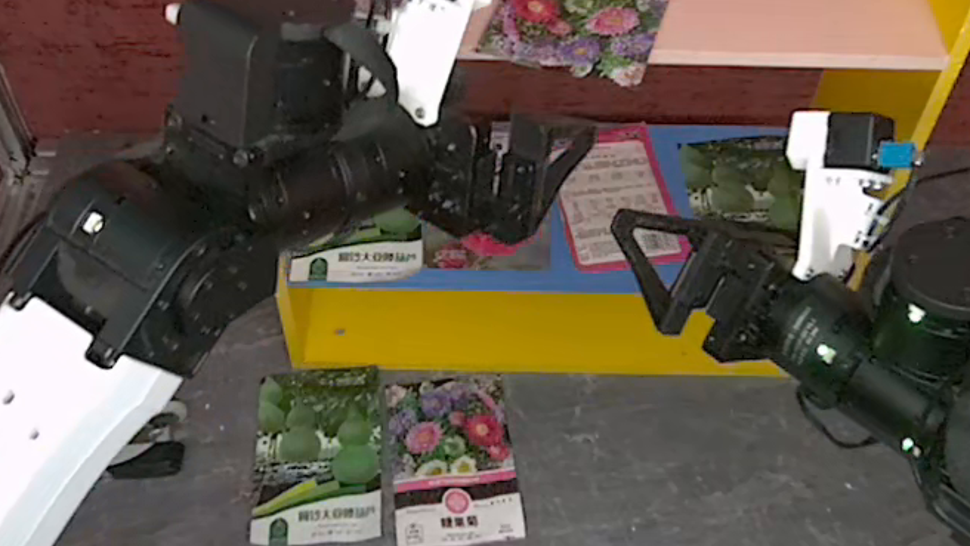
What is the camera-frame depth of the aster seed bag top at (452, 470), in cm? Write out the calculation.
True size ≈ 11.4 cm
Edges: (391, 481), (513, 459)
Apparent size = √((513 - 391)² + (481 - 459)²) = 124 px
Focal length ≈ 1070 px
Distance = focal length · true size / apparent size = 1070 · 11.4 / 124 = 98.4 cm
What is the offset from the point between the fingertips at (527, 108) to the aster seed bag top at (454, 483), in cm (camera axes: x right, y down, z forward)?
-5.0, 29.0, 33.9
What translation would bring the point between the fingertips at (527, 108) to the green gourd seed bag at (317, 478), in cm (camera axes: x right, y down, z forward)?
-17.4, 28.8, 34.9
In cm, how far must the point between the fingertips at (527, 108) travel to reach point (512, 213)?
10.2
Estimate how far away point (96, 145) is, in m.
1.236
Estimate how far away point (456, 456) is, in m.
0.983
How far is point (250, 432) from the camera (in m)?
1.000
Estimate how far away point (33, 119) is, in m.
1.249
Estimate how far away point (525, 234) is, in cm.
54.3
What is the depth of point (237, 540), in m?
0.931
